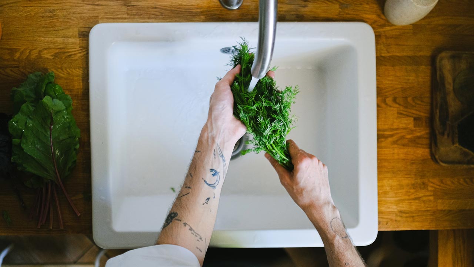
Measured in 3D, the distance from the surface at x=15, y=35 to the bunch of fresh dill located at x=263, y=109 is 58.1 cm.
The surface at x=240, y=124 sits 81.8 cm from the camera.
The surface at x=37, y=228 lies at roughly 86.6 cm from the camera.
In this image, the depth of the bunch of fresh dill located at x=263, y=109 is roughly 76.8 cm.
